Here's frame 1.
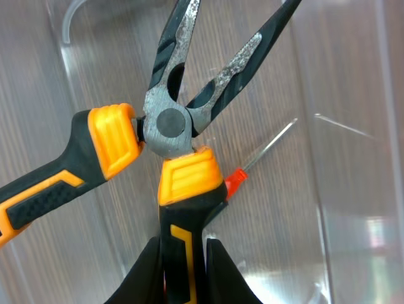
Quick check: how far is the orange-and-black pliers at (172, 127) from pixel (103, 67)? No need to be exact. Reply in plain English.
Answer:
Looks like 0.14 m.
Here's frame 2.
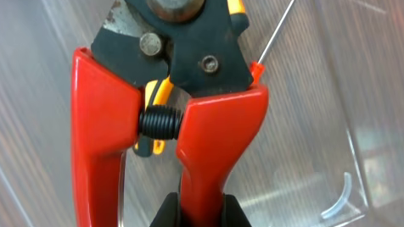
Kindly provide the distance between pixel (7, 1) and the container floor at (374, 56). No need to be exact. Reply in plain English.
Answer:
About 0.24 m apart.
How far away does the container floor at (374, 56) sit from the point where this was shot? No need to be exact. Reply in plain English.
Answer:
0.18 m.
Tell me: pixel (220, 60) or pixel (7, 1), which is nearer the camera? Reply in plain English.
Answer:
Pixel (220, 60) is nearer.
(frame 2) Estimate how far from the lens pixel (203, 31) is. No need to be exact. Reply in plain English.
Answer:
Approximately 0.06 m.
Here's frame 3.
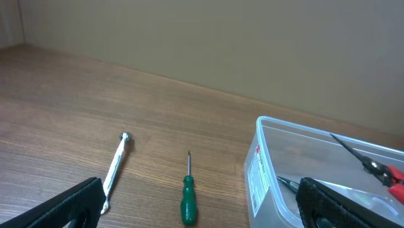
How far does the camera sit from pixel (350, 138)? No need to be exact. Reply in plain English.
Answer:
The depth is 0.34 m.
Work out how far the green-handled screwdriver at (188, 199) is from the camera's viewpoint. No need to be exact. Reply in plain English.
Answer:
That's 0.27 m.
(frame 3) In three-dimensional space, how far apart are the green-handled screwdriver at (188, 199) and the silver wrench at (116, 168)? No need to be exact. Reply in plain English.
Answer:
My estimate is 0.11 m.
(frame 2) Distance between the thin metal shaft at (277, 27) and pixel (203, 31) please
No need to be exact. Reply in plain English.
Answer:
Estimated: 0.13 m.
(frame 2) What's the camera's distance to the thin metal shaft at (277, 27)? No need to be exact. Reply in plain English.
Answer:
About 0.18 m.
